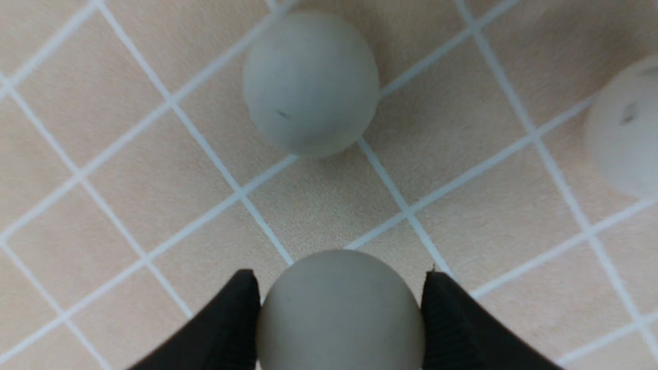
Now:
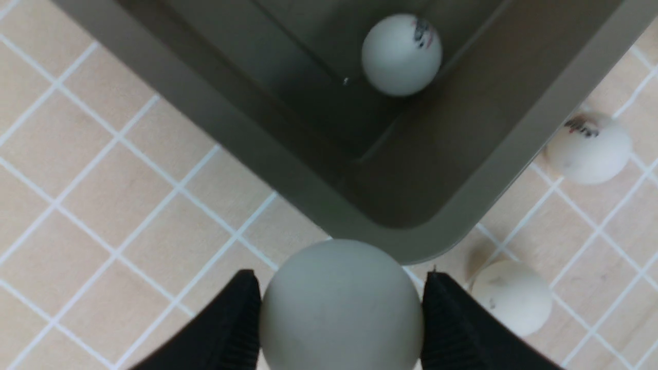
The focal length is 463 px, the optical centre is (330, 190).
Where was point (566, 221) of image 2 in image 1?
out of view
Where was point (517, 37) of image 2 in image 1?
out of view
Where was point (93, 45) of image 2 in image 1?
out of view
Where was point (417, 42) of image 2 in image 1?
out of view
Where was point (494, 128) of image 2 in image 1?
out of view
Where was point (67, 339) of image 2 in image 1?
out of view
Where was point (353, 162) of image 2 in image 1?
out of view
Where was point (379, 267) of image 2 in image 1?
moved
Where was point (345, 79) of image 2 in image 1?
out of view
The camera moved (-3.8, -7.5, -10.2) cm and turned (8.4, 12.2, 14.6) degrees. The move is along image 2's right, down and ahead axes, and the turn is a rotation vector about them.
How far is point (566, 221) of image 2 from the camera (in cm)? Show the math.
In image 1: out of view, so can't triangulate
Depth ≈ 27.4 cm
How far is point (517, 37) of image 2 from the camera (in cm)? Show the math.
In image 1: out of view, so can't triangulate
Depth ≈ 22.6 cm
